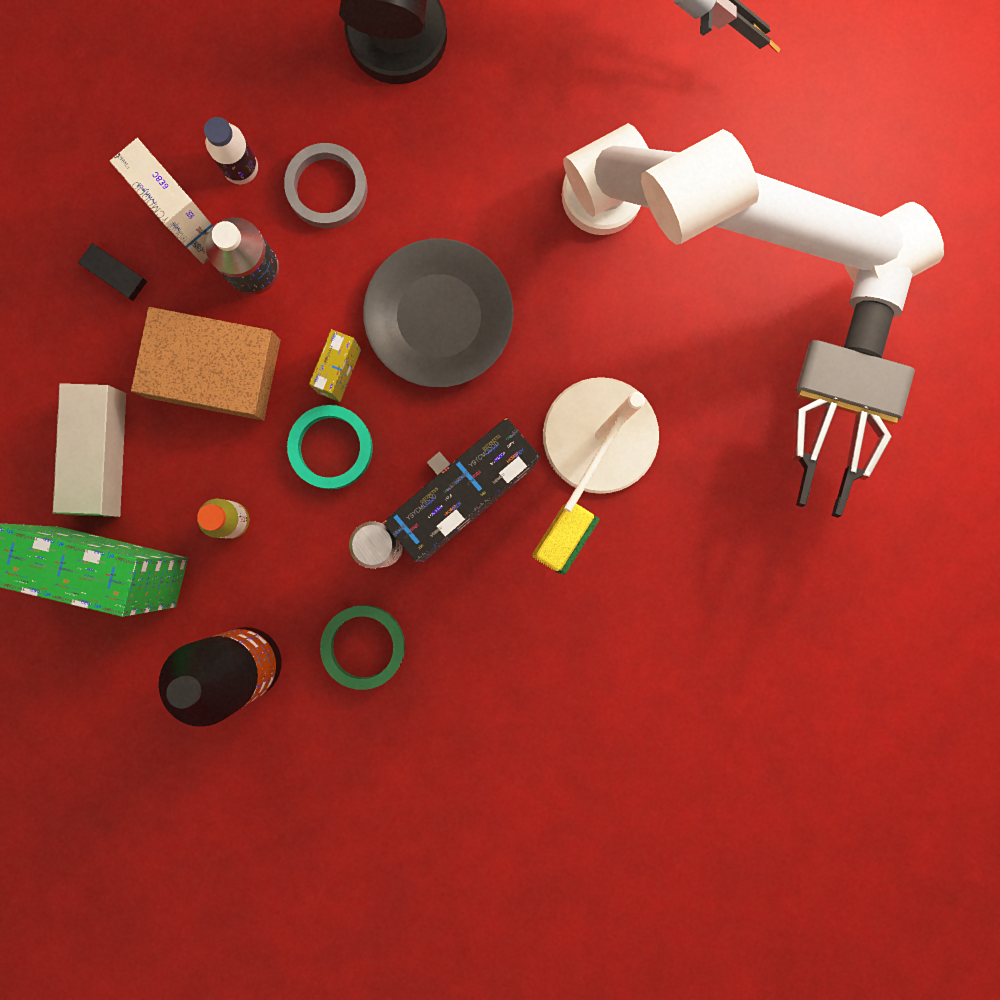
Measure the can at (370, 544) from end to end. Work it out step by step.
Physical size ~ 5.5 cm
Endpoints: (357, 528), (389, 565)
Apparent size = sqrt((389 - 357)**2 + (565 - 528)**2) = 49 px
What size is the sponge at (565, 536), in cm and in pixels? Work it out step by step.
Physical size ~ 6.8 cm
Endpoints: (547, 566), (583, 509)
Apparent size = sqrt((583 - 547)**2 + (566 - 509)**2) = 67 px
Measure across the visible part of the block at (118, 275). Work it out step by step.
Physical size ~ 8.2 cm
Endpoints: (85, 253), (139, 290)
Apparent size = sqrt((139 - 85)**2 + (290 - 253)**2) = 65 px
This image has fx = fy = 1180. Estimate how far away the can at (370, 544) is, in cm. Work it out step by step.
Depth = focal length * physical size / apparent size = 1180 * 5.5 / 49 = 132.4 cm
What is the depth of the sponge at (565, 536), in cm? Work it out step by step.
Depth = focal length * physical size / apparent size = 1180 * 6.8 / 67 = 119.8 cm
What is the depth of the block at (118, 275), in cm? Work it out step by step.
Depth = focal length * physical size / apparent size = 1180 * 8.2 / 65 = 148.9 cm
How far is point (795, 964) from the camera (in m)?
1.452
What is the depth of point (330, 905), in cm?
144.7
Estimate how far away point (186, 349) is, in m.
1.410
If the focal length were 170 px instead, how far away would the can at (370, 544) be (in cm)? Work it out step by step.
Depth = focal length * physical size / apparent size = 170 * 5.5 / 49 = 19.1 cm
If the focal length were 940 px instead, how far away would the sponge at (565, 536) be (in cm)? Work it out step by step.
Depth = focal length * physical size / apparent size = 940 * 6.8 / 67 = 95.4 cm
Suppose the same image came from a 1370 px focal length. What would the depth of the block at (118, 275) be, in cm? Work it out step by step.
Depth = focal length * physical size / apparent size = 1370 * 8.2 / 65 = 172.8 cm
